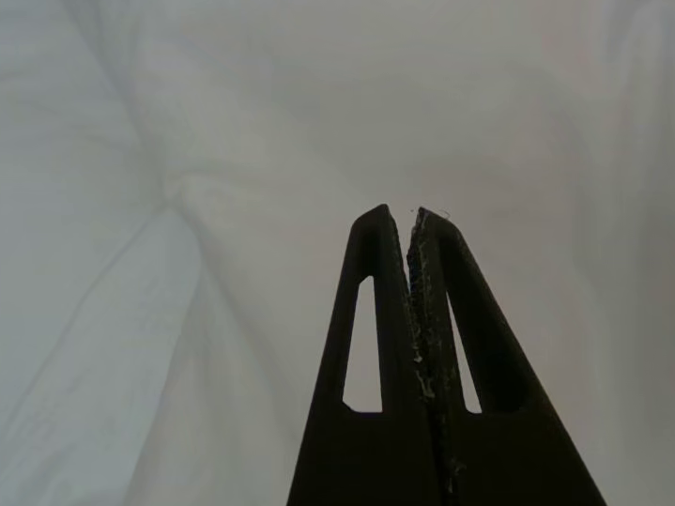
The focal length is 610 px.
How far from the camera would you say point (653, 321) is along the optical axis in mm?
219

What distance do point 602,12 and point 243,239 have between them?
18.6cm

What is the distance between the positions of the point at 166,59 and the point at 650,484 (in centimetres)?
30.0

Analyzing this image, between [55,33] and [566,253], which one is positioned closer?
[566,253]

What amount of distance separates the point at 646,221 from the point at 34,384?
0.953 ft

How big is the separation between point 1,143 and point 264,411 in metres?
0.27

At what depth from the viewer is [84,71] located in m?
0.42

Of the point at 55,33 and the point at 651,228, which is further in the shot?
the point at 55,33

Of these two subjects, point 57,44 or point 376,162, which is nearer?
point 376,162

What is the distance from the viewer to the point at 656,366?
217mm

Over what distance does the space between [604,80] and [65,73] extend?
351mm

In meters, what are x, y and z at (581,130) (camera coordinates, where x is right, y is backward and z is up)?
(0.099, -0.240, 0.050)

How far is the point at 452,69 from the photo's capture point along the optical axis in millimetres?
263

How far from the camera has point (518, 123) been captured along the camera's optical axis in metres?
0.25

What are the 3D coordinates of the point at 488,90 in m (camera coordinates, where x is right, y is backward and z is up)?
(0.065, -0.256, 0.070)

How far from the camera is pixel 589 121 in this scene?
0.24 metres

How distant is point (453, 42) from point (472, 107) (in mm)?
33

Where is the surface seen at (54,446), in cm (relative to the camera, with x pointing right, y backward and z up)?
(-13.7, -29.5, -9.4)

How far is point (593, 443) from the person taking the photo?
0.727 feet

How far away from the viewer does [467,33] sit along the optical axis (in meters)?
0.27

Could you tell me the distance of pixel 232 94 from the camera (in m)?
0.29
